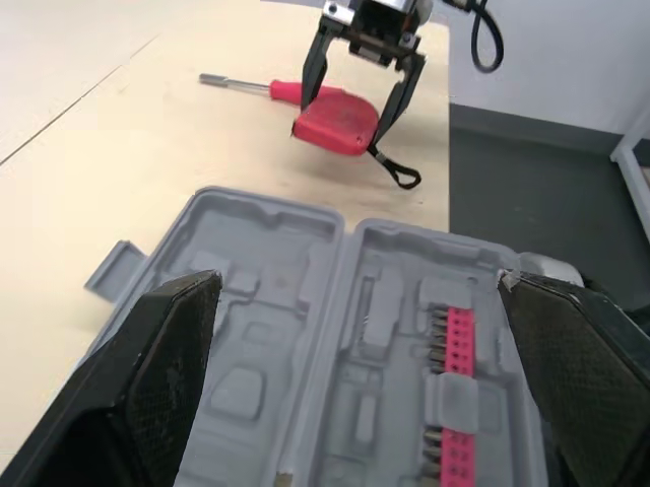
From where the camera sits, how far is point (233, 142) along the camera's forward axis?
0.387 m

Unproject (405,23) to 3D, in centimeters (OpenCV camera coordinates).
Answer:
(5.7, -16.0, 28.7)

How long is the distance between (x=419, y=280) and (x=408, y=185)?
10.7 centimetres

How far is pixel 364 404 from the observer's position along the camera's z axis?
220mm

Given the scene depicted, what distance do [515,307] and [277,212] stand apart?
0.761 feet

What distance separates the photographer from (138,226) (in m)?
0.308

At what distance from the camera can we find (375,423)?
0.215 m

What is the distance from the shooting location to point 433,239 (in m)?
0.291

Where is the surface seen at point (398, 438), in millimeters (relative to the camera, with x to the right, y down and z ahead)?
(38, 103, 211)

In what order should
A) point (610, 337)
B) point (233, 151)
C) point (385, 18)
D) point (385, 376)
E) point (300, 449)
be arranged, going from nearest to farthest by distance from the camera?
point (610, 337), point (300, 449), point (385, 376), point (385, 18), point (233, 151)

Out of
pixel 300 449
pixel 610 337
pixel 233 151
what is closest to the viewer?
pixel 610 337

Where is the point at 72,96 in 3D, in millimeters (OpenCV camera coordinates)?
(-276, -161, 429)

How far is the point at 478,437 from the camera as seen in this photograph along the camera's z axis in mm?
211

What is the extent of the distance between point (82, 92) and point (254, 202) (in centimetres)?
28.0

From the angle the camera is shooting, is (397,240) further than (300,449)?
Yes

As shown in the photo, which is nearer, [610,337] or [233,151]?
[610,337]

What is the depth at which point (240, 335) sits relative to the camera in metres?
0.247

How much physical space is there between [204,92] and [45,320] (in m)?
0.292

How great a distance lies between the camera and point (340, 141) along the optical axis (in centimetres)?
29.5

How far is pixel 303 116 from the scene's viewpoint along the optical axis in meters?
0.302

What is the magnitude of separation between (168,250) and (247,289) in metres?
0.064

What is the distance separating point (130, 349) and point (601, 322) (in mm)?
78

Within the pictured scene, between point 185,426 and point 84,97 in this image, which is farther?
point 84,97
